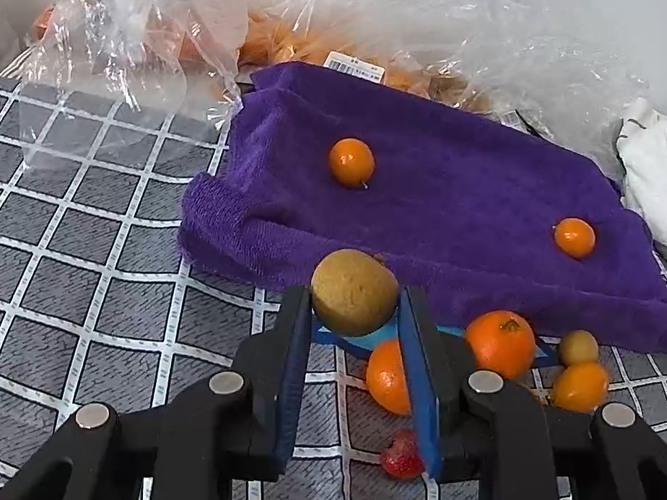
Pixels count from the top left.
Suppose the picture is rotated 270 degrees counterclockwise. Is the purple towel at (466,197) then in the top or bottom half?
(A) top
(B) bottom
Answer: B
Swinging the camera to the left, is the purple towel at (466,197) lost from view earlier or later than the middle of the current shot?
(A) earlier
(B) later
Answer: A
